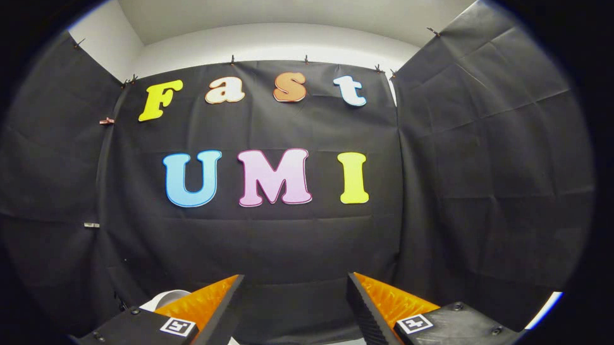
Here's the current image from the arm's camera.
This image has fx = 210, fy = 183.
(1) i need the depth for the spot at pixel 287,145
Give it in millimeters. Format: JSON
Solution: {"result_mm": 1077}
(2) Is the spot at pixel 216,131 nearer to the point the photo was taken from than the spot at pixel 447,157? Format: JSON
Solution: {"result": false}
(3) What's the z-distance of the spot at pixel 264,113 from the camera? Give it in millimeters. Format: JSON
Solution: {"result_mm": 1105}
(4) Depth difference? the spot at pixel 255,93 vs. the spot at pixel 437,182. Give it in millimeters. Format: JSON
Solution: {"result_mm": 228}
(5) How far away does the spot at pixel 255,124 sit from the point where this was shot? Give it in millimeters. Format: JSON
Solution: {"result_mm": 1078}
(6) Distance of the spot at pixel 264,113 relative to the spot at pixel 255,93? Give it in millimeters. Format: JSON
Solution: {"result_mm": 182}
